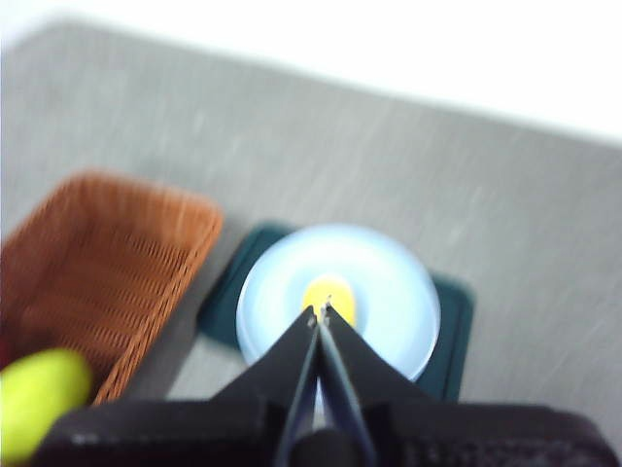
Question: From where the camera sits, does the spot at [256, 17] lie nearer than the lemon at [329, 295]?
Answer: No

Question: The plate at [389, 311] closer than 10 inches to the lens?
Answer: No

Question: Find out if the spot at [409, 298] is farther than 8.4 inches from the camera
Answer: Yes

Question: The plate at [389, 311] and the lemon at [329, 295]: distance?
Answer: Approx. 3.2 inches

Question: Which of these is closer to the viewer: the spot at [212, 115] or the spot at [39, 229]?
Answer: The spot at [39, 229]

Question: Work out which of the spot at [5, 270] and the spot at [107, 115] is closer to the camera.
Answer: The spot at [5, 270]

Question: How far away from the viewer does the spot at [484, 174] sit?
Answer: Approx. 24.3 inches

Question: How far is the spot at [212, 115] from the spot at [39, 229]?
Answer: Approx. 12.6 inches

